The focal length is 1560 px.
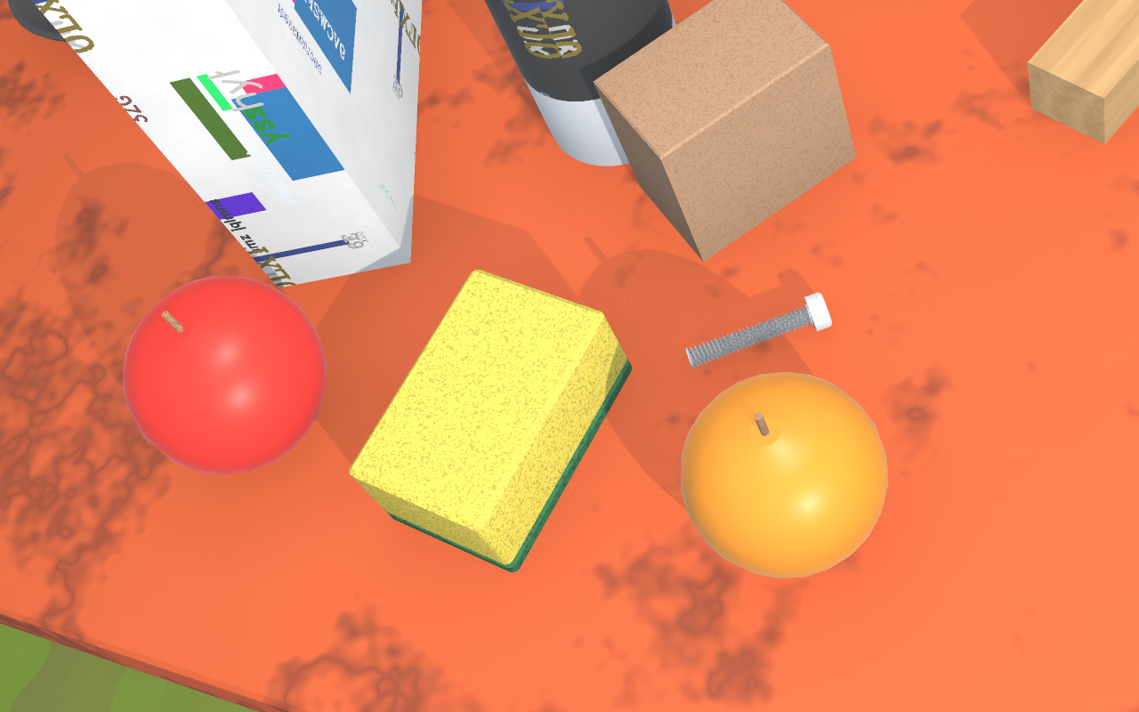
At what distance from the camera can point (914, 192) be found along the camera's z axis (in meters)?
0.550

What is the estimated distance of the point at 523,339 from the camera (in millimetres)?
521

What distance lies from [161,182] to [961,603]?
0.381 metres

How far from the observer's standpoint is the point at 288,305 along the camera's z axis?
0.550 m

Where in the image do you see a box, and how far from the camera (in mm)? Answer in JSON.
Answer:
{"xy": [729, 117], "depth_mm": 512}

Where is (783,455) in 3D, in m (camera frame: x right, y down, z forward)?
(0.062, 0.029, 0.451)

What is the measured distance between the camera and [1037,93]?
1.778 ft

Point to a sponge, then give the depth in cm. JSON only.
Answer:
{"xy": [494, 418], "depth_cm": 50.9}

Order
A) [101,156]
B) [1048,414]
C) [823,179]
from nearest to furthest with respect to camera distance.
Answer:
1. [1048,414]
2. [823,179]
3. [101,156]

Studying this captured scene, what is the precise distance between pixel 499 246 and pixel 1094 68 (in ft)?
0.727

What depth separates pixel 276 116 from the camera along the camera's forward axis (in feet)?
1.723

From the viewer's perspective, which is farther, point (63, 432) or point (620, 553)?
point (63, 432)

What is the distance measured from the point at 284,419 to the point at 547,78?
0.153 m

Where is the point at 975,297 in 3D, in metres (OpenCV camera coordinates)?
(0.136, -0.020, 0.522)

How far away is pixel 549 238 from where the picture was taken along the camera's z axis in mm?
588

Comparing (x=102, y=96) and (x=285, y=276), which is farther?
(x=102, y=96)

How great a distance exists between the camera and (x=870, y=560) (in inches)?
19.21

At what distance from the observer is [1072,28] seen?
1.748 feet

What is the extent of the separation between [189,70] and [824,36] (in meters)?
0.241
